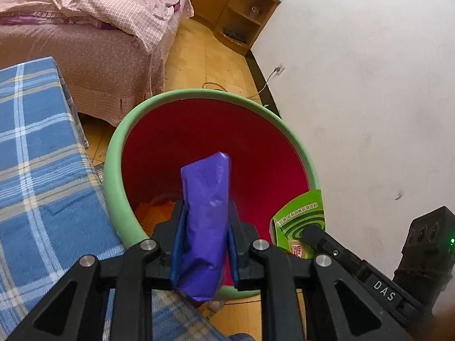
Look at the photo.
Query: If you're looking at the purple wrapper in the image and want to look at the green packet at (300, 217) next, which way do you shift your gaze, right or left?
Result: Right.
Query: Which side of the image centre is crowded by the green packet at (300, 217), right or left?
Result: Right.
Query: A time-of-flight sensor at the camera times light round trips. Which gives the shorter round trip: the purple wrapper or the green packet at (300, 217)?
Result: The purple wrapper.
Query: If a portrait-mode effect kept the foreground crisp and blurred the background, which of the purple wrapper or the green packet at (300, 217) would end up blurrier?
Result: The green packet.
